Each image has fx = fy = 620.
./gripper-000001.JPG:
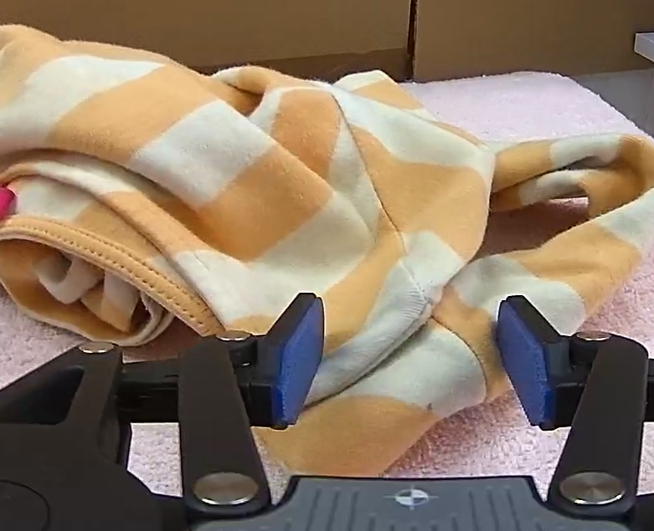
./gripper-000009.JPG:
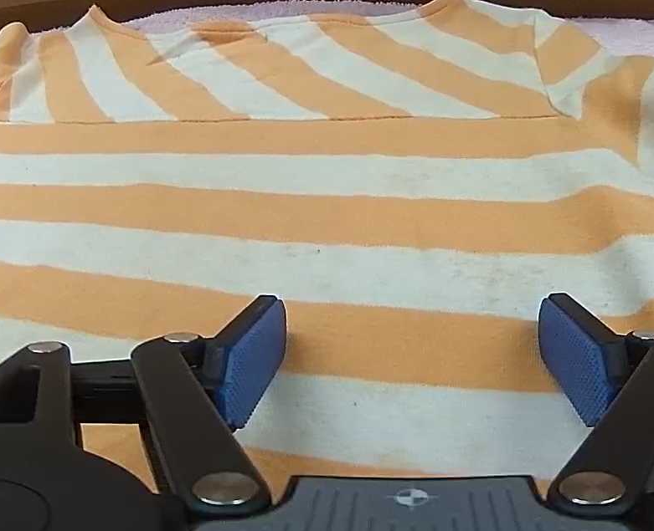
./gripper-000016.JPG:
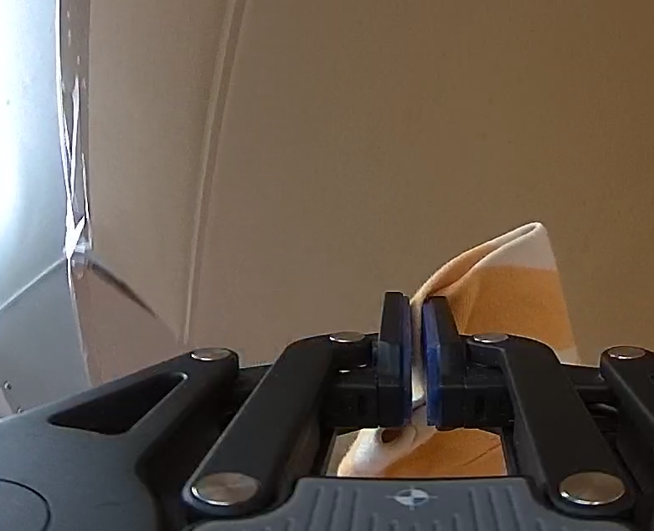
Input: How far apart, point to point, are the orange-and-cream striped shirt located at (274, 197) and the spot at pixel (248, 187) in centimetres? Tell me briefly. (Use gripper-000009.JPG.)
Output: Around 1.3cm, point to point.
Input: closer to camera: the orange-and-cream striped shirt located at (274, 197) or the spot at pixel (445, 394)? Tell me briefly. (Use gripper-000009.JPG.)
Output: The spot at pixel (445, 394) sits closer.
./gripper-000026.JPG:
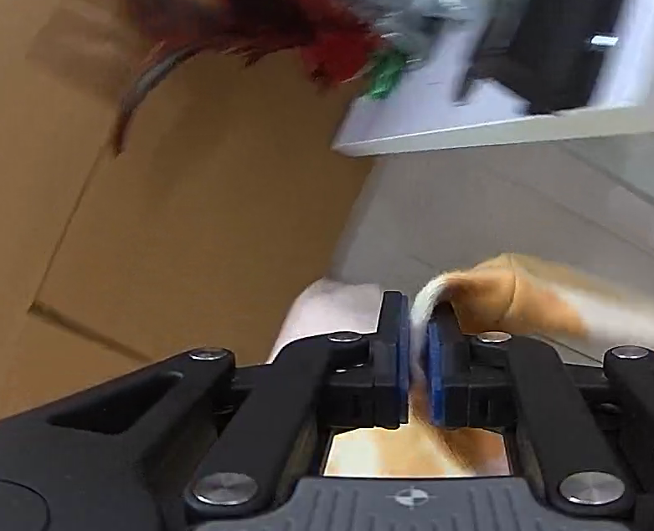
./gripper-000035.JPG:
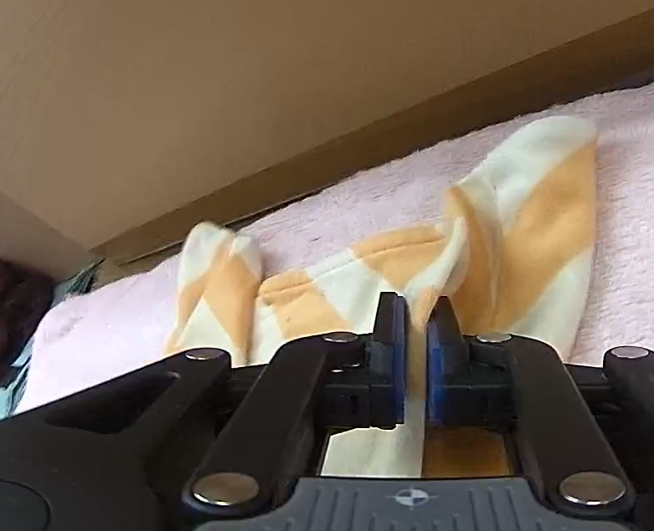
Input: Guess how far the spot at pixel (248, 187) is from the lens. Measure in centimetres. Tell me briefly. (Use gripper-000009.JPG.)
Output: 21.1cm, roughly.
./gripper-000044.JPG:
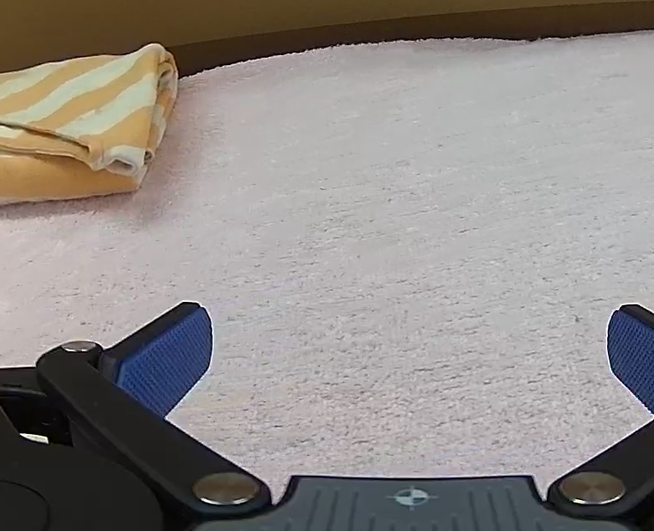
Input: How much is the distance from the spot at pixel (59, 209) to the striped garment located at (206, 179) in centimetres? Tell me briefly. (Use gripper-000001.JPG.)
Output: 4.9cm or so.
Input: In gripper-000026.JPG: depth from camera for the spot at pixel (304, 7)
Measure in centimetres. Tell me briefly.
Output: The depth is 30.7cm.
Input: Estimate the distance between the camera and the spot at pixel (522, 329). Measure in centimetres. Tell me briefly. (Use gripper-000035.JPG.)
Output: I'd estimate 14.9cm.
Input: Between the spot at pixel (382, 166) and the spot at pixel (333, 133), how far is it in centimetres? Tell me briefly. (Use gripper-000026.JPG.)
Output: About 4.4cm, straight-line.
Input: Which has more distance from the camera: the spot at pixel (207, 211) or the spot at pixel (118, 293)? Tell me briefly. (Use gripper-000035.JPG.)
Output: It's the spot at pixel (118, 293).
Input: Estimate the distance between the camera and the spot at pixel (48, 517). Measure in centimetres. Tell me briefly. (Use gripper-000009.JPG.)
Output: Estimated at 5.7cm.
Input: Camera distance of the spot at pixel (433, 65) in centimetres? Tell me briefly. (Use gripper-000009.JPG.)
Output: It's 25.9cm away.
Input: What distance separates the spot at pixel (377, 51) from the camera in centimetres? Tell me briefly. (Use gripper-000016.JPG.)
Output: I'd say 25.7cm.
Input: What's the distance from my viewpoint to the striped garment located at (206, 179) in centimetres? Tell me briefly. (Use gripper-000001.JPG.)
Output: Close to 14.0cm.
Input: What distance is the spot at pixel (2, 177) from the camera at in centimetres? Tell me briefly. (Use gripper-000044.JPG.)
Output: It's 31.4cm away.
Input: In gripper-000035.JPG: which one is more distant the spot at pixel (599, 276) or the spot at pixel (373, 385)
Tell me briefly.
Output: I think the spot at pixel (599, 276).
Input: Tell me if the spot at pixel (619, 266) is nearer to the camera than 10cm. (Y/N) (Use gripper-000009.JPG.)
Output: N
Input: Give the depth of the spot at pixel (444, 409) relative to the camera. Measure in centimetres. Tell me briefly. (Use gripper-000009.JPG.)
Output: Estimated at 13.5cm.
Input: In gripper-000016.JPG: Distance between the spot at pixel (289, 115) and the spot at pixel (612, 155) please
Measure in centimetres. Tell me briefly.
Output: It comes to 15.9cm.
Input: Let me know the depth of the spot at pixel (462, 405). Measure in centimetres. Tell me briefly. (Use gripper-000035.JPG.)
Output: I'd say 9.5cm.
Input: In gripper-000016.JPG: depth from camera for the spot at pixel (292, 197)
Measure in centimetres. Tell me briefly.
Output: It's 34.6cm away.
